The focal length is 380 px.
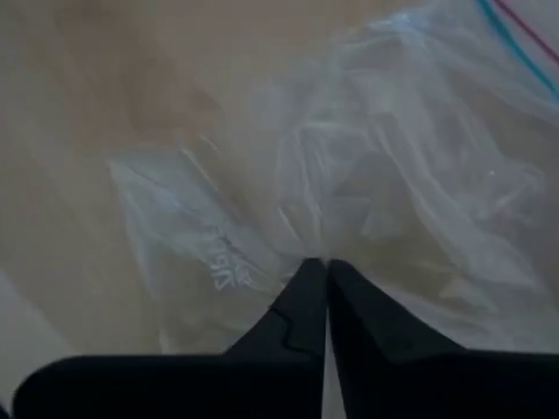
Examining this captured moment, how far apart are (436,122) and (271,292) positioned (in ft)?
0.220

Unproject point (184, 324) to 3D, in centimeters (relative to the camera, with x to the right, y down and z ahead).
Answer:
(-2.9, 3.5, 11.6)

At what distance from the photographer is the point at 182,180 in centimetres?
11.5

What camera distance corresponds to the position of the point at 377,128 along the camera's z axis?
0.105 meters

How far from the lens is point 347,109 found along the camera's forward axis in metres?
0.108

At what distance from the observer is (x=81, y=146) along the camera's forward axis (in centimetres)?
11.1

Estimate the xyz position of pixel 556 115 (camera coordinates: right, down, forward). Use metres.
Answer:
(0.073, -0.025, 0.097)

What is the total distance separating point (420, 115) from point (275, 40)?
0.045 meters

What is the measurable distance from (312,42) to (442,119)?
0.042 metres

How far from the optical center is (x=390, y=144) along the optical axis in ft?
0.342

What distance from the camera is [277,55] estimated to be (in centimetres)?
10.8

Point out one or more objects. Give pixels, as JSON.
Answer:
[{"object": "clear zip bag", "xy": [442, 199]}]

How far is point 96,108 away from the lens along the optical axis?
0.111 metres

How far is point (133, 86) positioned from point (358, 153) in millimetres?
67

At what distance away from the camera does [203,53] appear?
10.8 centimetres
